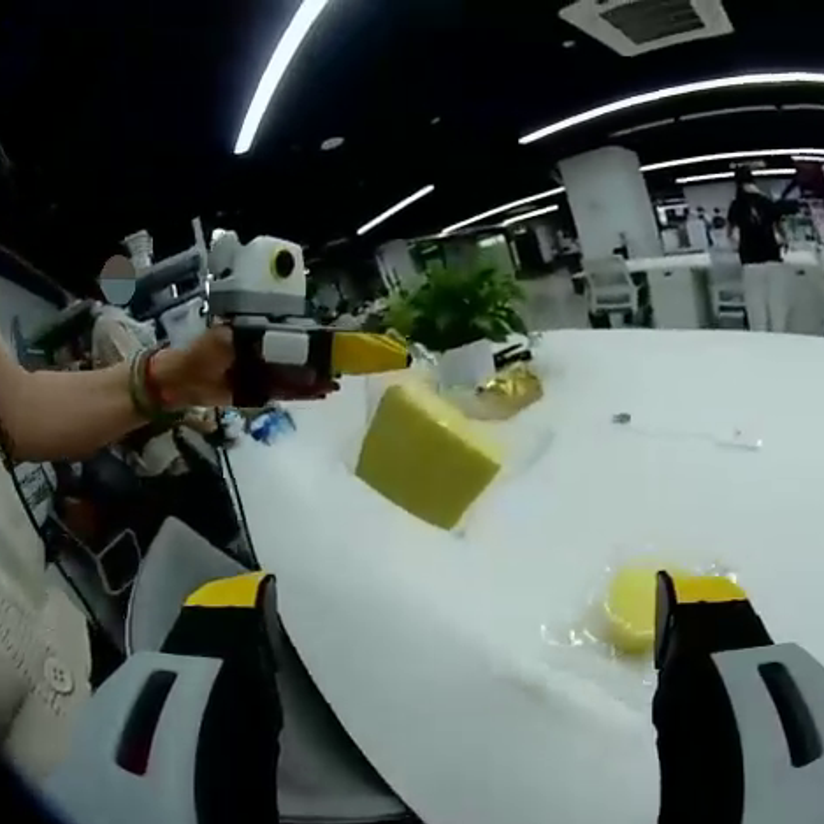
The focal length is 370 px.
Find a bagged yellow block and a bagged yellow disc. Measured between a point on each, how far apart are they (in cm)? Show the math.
Bagged yellow block: at (427, 455), depth ≈ 23.7 cm
Bagged yellow disc: at (626, 607), depth ≈ 25.8 cm
Difference across the image ≈ 20.7 cm
Depth difference = 25.8 - 23.7 = 2.1 cm
Total distance = √(difference across the image² + depth difference²) = √(20.7² + 2.1²) = 20.8 cm
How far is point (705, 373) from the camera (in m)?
0.680
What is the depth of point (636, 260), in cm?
308.1
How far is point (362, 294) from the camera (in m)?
5.558
